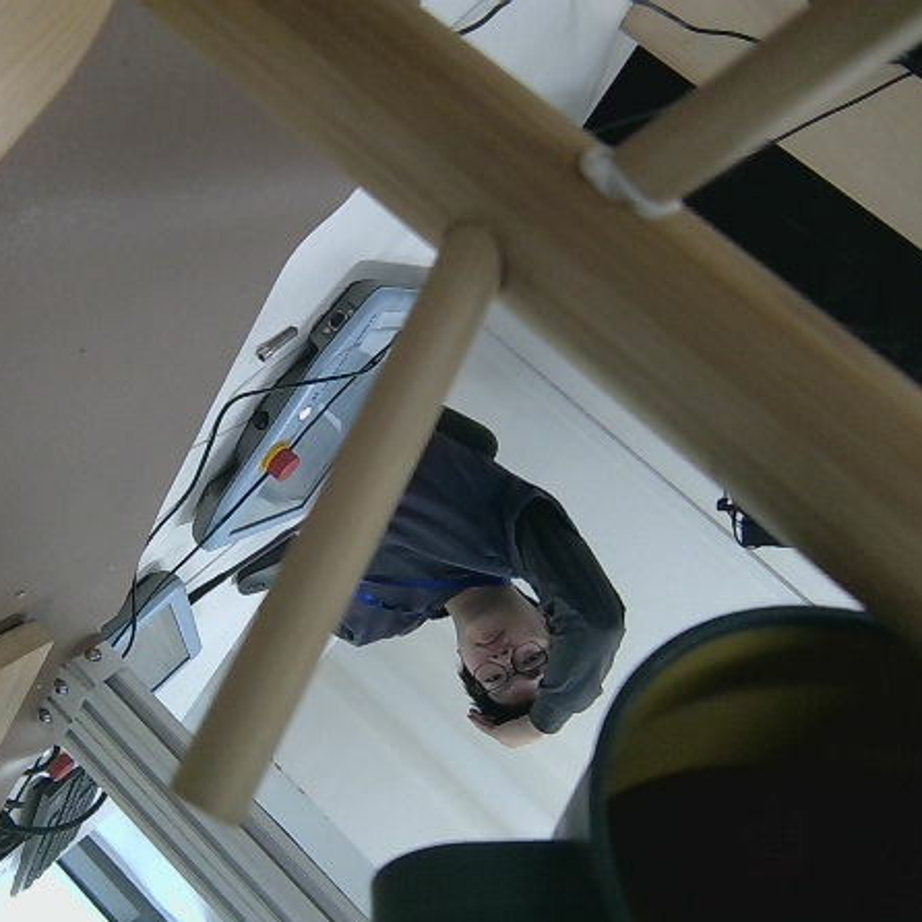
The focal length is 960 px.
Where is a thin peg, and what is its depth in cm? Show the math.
Location: (340, 519)
Edges: (203, 809), (486, 234)
Size in the image = sqrt((486 - 203)**2 + (809 - 234)**2) = 641 px
Physical size ~ 7.9 cm
Depth = focal length * physical size / size in the image = 960 * 7.9 / 641 = 11.8 cm
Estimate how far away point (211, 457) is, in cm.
83.1
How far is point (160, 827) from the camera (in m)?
0.542
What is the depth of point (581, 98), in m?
0.911
